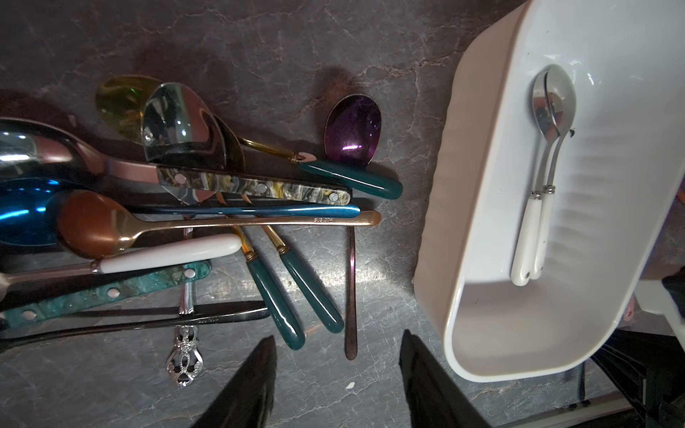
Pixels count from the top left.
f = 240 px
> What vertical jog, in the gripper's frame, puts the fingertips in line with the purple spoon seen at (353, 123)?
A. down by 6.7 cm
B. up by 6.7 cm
B. up by 6.7 cm
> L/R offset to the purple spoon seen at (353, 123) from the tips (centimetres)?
Right by 0.8 cm
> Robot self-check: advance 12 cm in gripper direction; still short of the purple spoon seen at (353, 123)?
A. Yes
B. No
B. No
